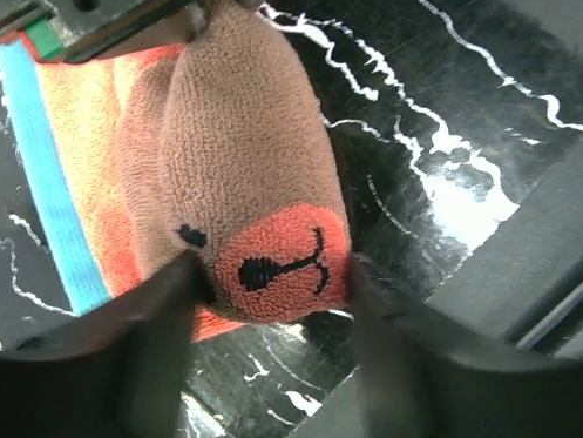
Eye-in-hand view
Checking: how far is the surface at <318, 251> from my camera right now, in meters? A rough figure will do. Its depth is about 0.13 meters.
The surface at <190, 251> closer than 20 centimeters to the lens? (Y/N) Y.
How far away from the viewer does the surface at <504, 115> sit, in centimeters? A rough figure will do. Roughly 16 centimeters.
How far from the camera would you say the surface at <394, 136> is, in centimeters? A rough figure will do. Close to 17 centimeters.
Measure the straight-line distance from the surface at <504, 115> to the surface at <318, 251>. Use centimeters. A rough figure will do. 9 centimeters or so.
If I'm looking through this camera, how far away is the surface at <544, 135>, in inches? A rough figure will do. 6 inches, roughly.
